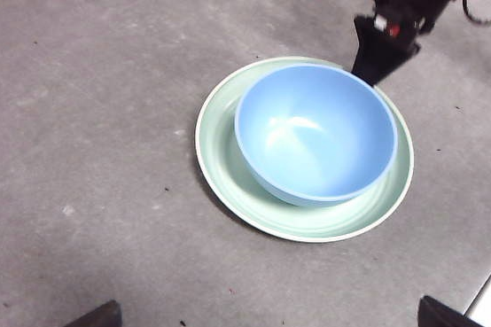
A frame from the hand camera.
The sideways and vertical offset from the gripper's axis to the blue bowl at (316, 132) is 4.4 cm to the right and 0.6 cm up.
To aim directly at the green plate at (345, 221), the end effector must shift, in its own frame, down.
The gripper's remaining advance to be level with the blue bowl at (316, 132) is 30.1 cm.
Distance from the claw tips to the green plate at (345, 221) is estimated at 24.1 cm.
